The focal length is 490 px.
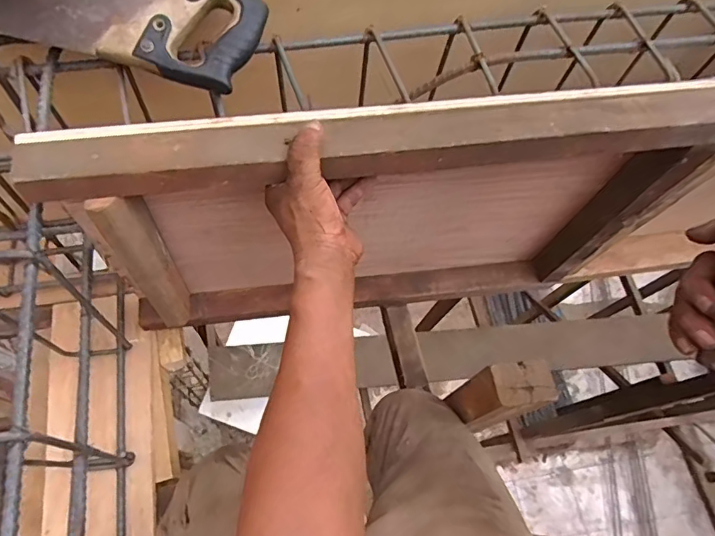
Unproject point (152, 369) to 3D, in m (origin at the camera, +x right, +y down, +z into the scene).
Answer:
(-0.318, 0.157, 0.733)

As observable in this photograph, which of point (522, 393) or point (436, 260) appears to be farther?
point (436, 260)

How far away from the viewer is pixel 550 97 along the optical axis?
0.486 metres

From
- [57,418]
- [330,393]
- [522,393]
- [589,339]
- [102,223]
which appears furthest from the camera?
[589,339]

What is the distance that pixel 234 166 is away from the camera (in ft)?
1.391

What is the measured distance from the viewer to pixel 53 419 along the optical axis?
26.82 inches

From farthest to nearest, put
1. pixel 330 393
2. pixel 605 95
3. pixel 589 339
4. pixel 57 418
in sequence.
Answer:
pixel 589 339 > pixel 57 418 > pixel 605 95 > pixel 330 393

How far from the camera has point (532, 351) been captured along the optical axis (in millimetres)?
1969

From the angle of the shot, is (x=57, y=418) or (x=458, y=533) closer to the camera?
(x=458, y=533)

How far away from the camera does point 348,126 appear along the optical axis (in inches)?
17.74

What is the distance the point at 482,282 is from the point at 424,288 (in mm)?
99

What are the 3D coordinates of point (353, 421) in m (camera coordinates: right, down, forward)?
(-0.004, 0.113, 0.366)

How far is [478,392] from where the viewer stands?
1.922 ft

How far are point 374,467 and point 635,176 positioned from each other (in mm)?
459

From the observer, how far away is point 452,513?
0.517 meters

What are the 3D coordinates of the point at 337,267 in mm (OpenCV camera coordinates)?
(-19, 0, 422)

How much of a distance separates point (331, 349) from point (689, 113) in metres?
0.400

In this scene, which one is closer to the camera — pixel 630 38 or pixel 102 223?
pixel 102 223

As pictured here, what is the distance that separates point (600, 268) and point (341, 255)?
0.606 metres

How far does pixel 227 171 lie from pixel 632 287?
7.650ft

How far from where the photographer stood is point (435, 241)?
28.34 inches

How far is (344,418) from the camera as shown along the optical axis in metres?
0.362

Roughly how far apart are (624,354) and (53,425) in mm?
2042
